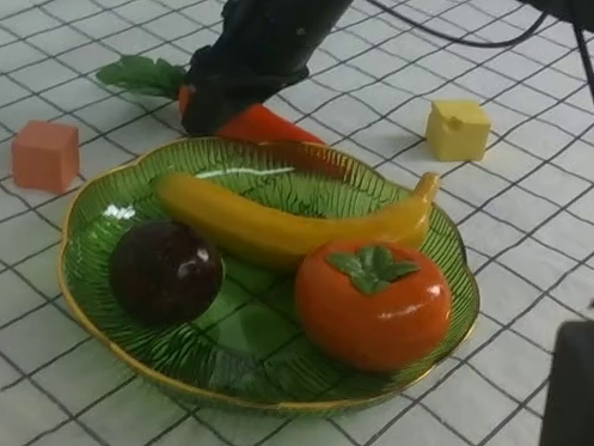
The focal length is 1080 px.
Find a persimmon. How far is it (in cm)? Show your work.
Position in the image: (369, 288)
Endpoints: (296, 303), (450, 310)
Apparent span = √((450 - 296)² + (310 - 303)²) = 154 px
Physical span ≈ 8.4 cm
Distance = focal length · physical span / apparent span = 1080 · 8.4 / 154 = 58.9 cm
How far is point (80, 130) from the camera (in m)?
0.832
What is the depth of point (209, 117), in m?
0.770
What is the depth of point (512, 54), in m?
1.018
